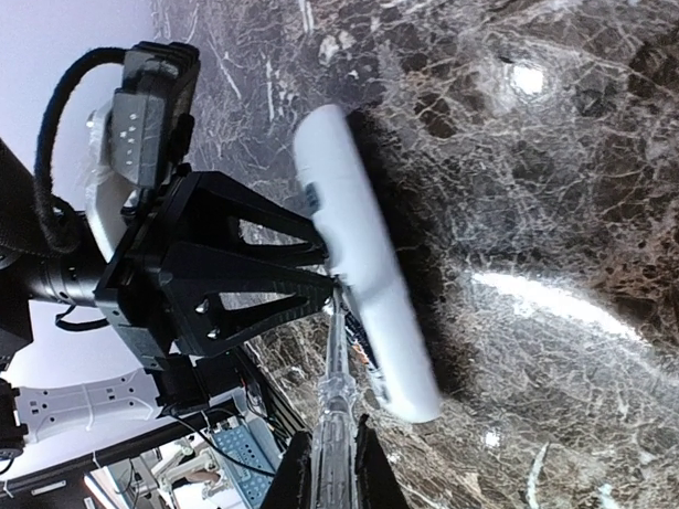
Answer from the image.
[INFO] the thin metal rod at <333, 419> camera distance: 0.092 meters.
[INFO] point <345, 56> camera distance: 0.150 meters.
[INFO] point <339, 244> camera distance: 0.155 meters.
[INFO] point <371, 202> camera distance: 0.147 meters.
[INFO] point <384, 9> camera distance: 0.122 meters.
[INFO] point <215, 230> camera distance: 0.190 meters.
